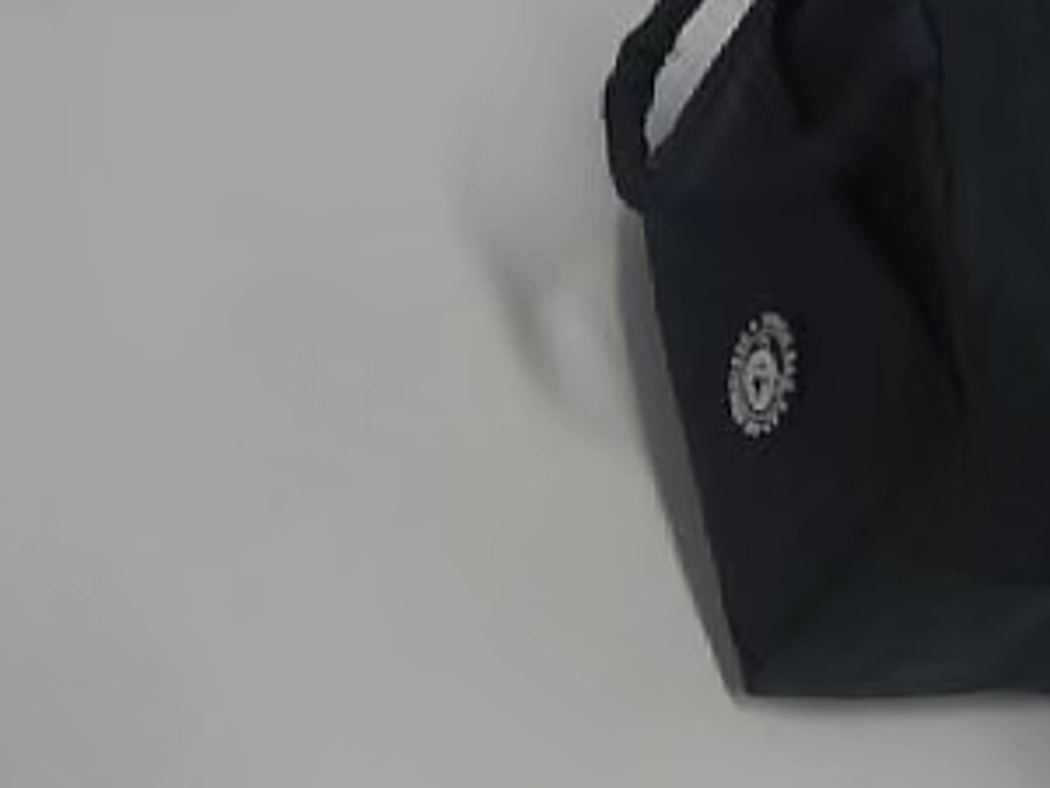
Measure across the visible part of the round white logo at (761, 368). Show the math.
True span ≈ 3.1 cm
Endpoints: (761, 316), (761, 436)
Span in the image = 436 - 316 = 120 px
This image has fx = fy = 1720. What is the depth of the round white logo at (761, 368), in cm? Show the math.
Depth = focal length · true span / span in the image = 1720 · 3.1 / 120 = 44.4 cm
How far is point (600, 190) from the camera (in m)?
0.574
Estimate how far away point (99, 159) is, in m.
0.563
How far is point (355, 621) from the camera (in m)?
0.452
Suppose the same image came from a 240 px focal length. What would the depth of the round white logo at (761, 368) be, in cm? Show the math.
Depth = focal length · true span / span in the image = 240 · 3.1 / 120 = 6.2 cm
